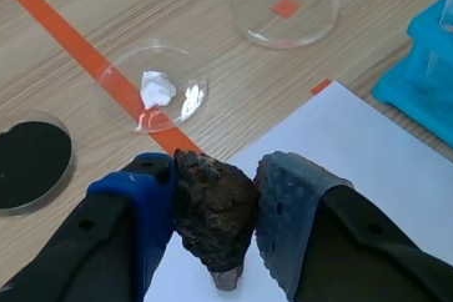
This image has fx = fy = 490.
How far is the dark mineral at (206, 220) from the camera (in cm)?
13.7
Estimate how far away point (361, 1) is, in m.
0.416
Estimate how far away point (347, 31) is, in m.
0.400
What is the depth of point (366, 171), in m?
0.331
